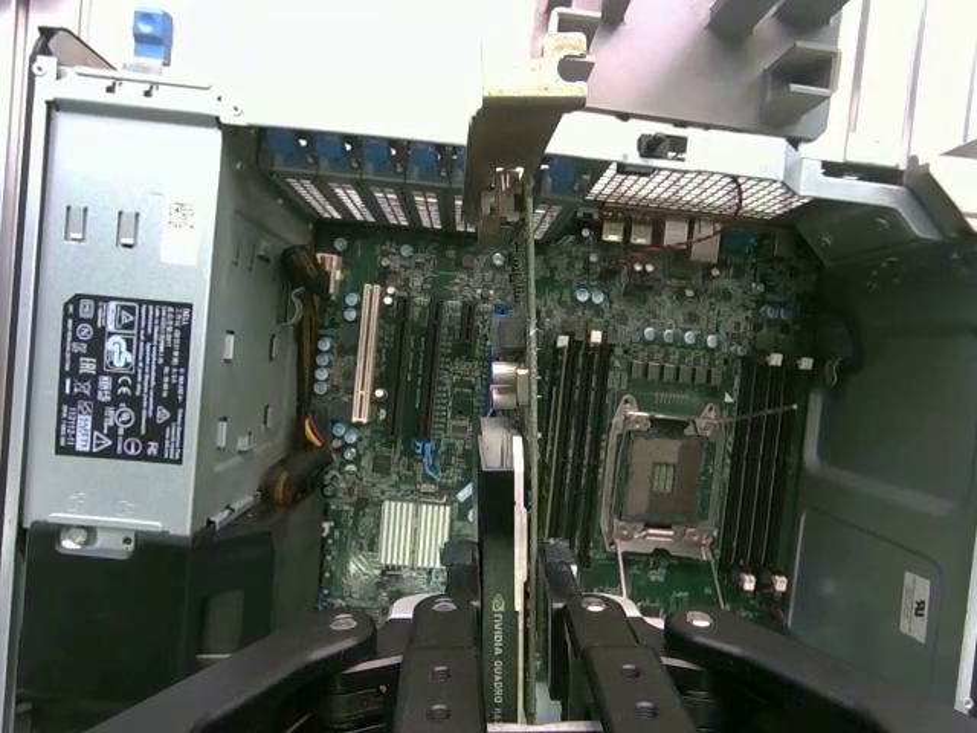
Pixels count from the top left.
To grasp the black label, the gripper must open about 0.05 m.
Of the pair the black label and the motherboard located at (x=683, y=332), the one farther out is the motherboard.
